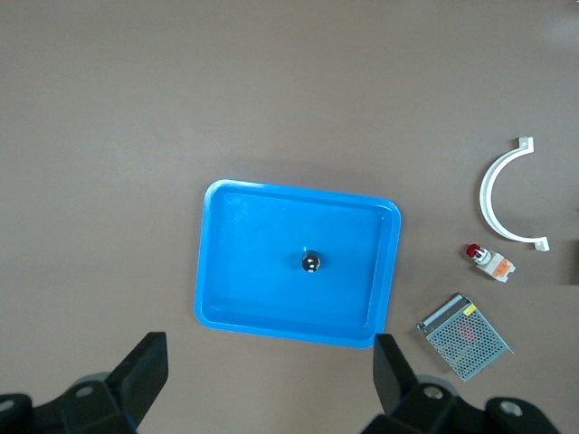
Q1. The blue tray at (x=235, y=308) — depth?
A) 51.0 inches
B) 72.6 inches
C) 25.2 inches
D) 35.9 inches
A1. C

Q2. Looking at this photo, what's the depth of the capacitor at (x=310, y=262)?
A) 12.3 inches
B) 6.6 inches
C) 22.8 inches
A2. C

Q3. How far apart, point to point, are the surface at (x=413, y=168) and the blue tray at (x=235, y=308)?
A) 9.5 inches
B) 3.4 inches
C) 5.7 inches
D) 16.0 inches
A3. D

